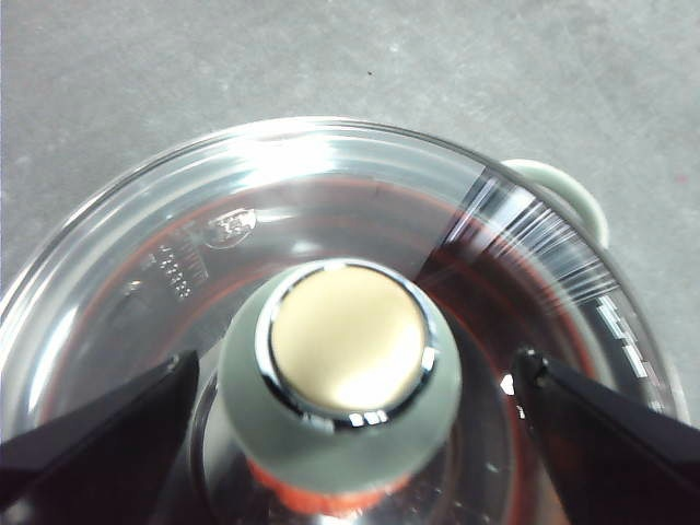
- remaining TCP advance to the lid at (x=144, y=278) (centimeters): 8.4
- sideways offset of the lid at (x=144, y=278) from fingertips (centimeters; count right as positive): -9.2
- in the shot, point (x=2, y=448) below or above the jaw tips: below
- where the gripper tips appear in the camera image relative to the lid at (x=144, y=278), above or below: below
